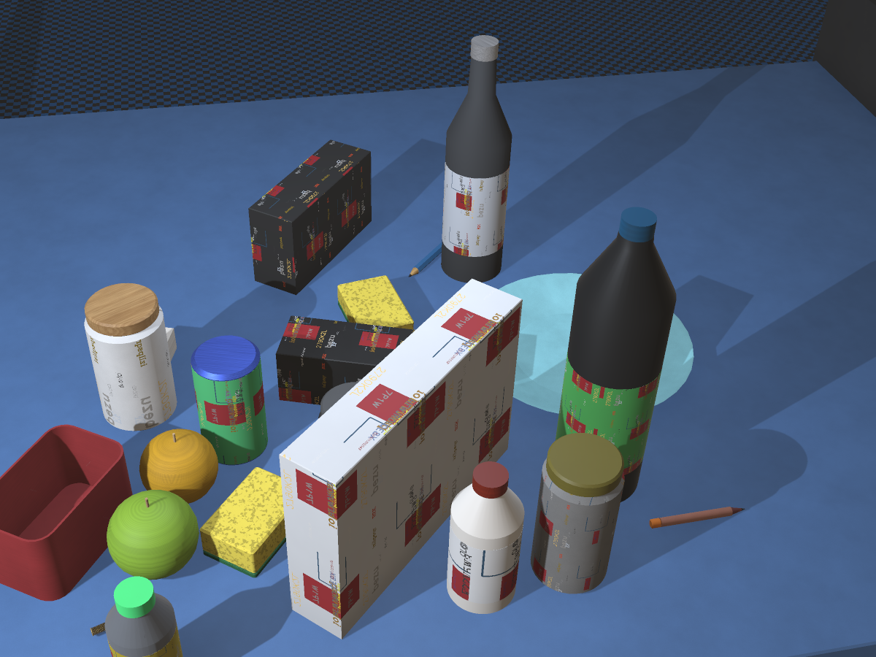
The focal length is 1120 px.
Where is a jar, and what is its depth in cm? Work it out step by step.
Position in the image: (577, 512)
Endpoints: (537, 508), (617, 518)
Span in pixels = sqrt((617 - 537)**2 + (518 - 508)**2) = 81 px
Actual span ~ 6.9 cm
Depth = focal length * actual span / span in pixels = 1120 * 6.9 / 81 = 95.4 cm
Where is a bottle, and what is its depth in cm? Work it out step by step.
Position in the image: (141, 622)
Endpoints: (106, 616), (174, 616)
Span in pixels = 174 - 106 = 68 px
Actual span ~ 5.2 cm
Depth = focal length * actual span / span in pixels = 1120 * 5.2 / 68 = 85.6 cm
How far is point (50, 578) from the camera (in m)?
0.976
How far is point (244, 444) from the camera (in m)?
1.110
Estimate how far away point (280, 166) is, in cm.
157.7
